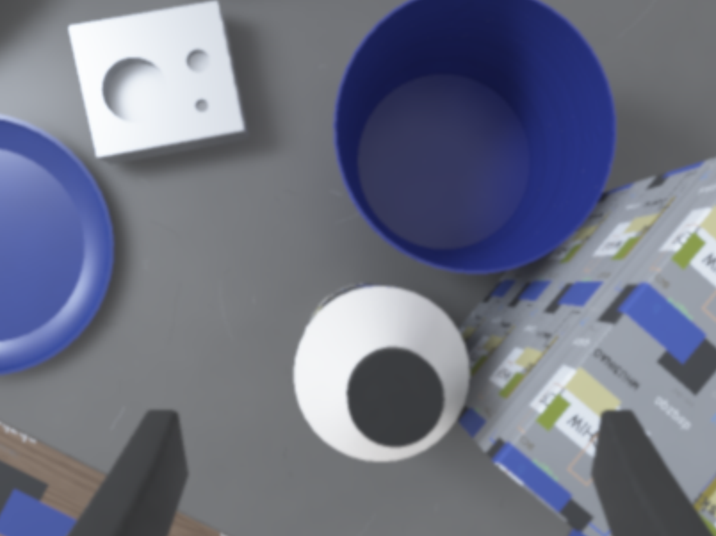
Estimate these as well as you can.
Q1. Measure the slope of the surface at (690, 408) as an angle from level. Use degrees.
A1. 0

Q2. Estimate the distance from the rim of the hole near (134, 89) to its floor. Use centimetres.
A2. 1.3

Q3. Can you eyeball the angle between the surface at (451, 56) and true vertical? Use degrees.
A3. 10

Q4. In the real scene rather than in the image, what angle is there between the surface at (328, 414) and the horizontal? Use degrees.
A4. 63

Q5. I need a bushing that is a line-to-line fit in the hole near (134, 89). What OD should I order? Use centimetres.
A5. 3.3

